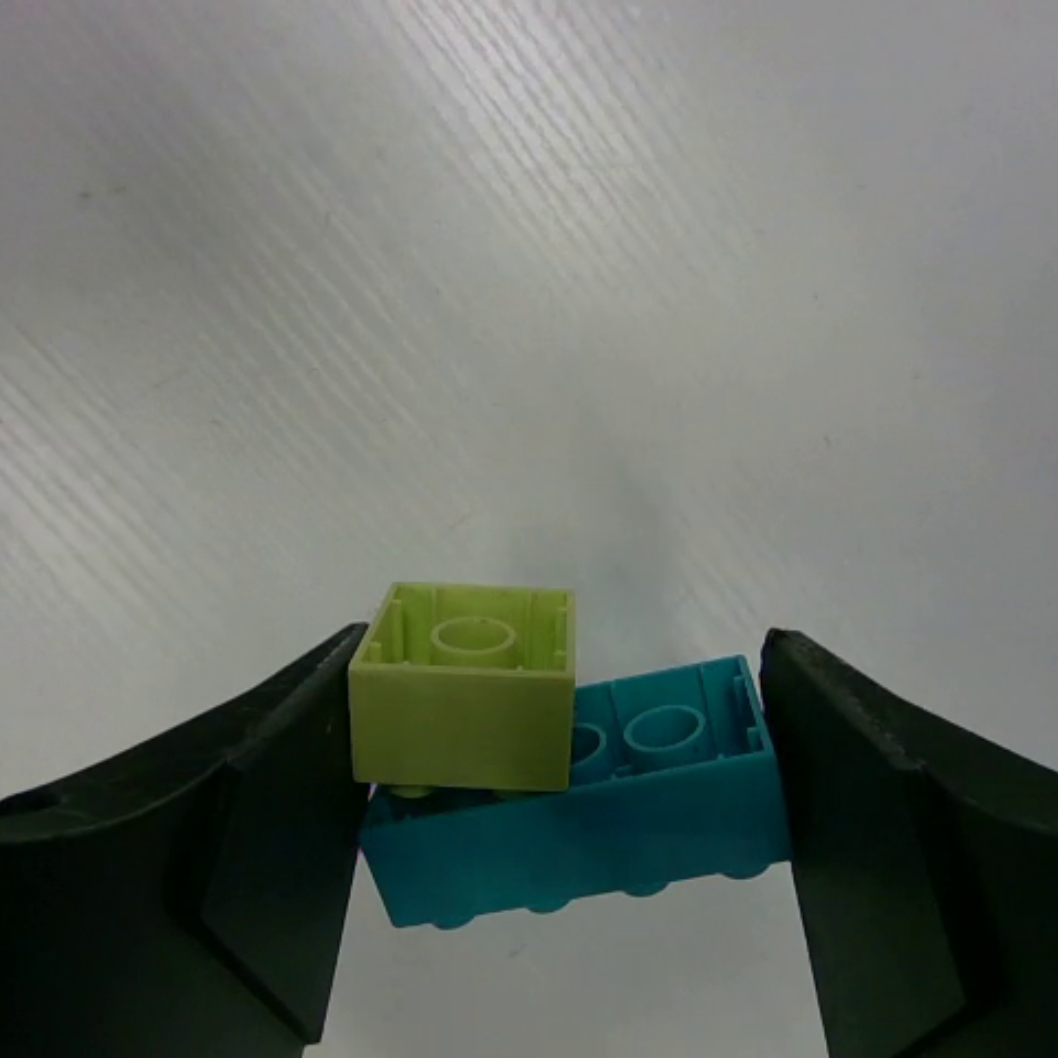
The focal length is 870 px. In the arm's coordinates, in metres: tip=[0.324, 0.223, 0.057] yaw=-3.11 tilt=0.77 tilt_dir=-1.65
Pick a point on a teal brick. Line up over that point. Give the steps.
Teal brick: at (646, 827)
Going straight down, the gripper lands at: (572, 646)
Gap right in the picture ≈ 0.008 m
Gap up in the picture ≈ -0.022 m
Picture right, in the arm's axes = (cos(yaw), sin(yaw)) = (cos(-3.11), sin(-3.11)) = (-1.000, -0.032)
Picture up, in the arm's axes = (-sin(yaw), cos(yaw)) = (0.032, -1.000)
Move = gap right · picture right + gap up · picture up = 0.008 · (-1.000, -0.032) + (-0.022) · (0.032, -1.000) = (-0.009, 0.022) m
Target = tip + move = (0.324, 0.223) + (-0.009, 0.022) = (0.315, 0.245) m
Length of the move = √((-0.009)² + 0.022²) = 0.024 m
Lined up to begin with (within 0.02 m)? 0.024 ≥ 0.02, so no
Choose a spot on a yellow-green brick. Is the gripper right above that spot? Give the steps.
Yellow-green brick: at (459, 684)
Going straight down, the gripper lands at: (572, 646)
Gap right in the picture ≈ -0.019 m
Gap up in the picture ≈ 0.001 m
Picture right, in the arm's axes = (cos(yaw), sin(yaw)) = (cos(-3.11), sin(-3.11)) = (-1.000, -0.032)
Picture up, in the arm's axes = (-sin(yaw), cos(yaw)) = (0.032, -1.000)
Move = gap right · picture right + gap up · picture up = -0.019 · (-1.000, -0.032) + 0.001 · (0.032, -1.000) = (0.019, 0.000) m
Target = tip + move = (0.324, 0.223) + (0.019, 0.000) = (0.343, 0.223) m
Length of the move = √(0.019² + 0.000²) = 0.019 m
Lined up (within 0.02 m)? 0.019 < 0.02, so yes
